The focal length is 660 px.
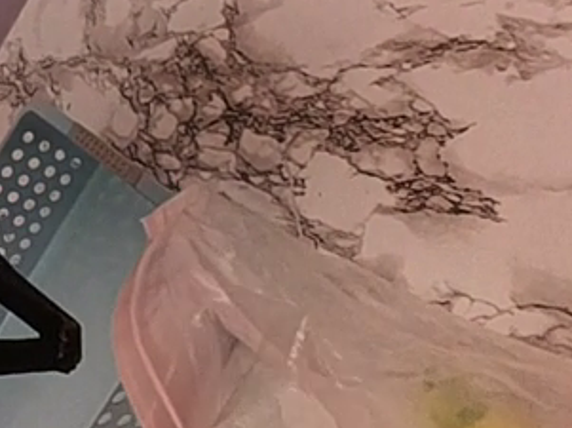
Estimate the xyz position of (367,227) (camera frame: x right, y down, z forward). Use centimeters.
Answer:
(4.6, 0.8, 37.0)

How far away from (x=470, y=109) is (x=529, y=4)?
0.246 ft

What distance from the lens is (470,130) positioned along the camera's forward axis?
1.170 feet

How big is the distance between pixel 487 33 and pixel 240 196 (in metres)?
0.18

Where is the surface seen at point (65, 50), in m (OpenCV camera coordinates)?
(-0.204, -0.152, 0.572)

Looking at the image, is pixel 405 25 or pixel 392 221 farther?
pixel 405 25

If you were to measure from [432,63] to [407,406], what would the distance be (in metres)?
0.20

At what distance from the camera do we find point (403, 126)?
379mm

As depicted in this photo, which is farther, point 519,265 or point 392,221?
point 392,221

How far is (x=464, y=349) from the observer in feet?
1.05

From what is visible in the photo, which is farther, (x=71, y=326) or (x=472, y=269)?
(x=472, y=269)

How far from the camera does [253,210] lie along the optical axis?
0.41m

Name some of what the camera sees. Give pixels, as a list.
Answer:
- zip-top bag (306, 318)

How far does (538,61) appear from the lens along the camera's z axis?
1.140 ft

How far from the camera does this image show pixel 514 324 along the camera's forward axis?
313mm

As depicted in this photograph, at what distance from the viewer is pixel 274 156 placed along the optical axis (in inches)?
16.45

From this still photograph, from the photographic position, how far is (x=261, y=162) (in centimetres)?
42.1

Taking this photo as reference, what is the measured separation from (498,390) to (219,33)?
0.32 m
